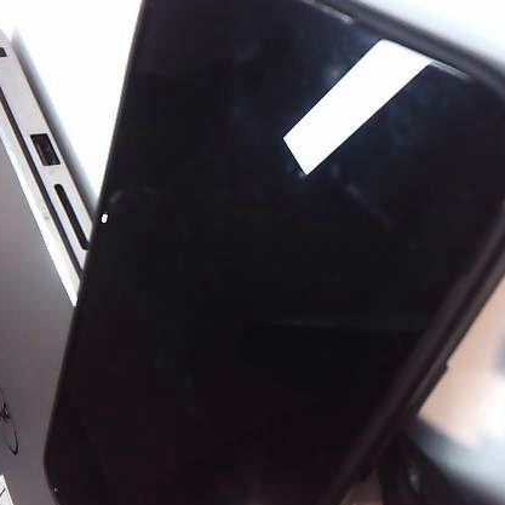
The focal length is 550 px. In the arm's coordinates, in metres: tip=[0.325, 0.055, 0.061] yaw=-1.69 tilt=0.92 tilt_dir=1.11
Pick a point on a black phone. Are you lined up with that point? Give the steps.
Black phone: at (328, 181)
Where the gripper would land, going straight down: (248, 417)
Error right in the image ≈ 0.014 m
Error up in the image ≈ 0.047 m
Image right, in the arm's axes = (cos(yaw), sin(yaw)) = (cos(-1.69), sin(-1.69)) = (-0.119, -0.993)
Image up, in the arm's axes = (-sin(yaw), cos(yaw)) = (0.993, -0.119)
Move = error right × image right + error up × image up = 0.014 × (-0.119, -0.993) + 0.047 × (0.993, -0.119) = (0.045, -0.019) m
Goal = tip + move = (0.325, 0.055) + (0.045, -0.019) = (0.370, 0.036) m
Length of the move = √(0.045² + (-0.019)²) = 0.049 m
Lined up (within 0.02 m)? 0.049 ≥ 0.02, so no
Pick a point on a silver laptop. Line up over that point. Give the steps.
Silver laptop: at (13, 214)
Where the gripper would land, going straight down: (248, 417)
Error right in the image ≈ -0.119 m
Error up in the image ≈ 0.014 m
Image right, in the arm's axes = (cos(yaw), sin(yaw)) = (cos(-1.69), sin(-1.69)) = (-0.119, -0.993)
Image up, in the arm's axes = (-sin(yaw), cos(yaw)) = (0.993, -0.119)
Move = error right × image right + error up × image up = -0.119 × (-0.119, -0.993) + 0.014 × (0.993, -0.119) = (0.028, 0.117) m
Goal = tip + move = (0.325, 0.055) + (0.028, 0.117) = (0.353, 0.172) m
Length of the move = √(0.028² + 0.117²) = 0.120 m
Lined up before the move (within 0.02 m)? 0.120 ≥ 0.02, so no
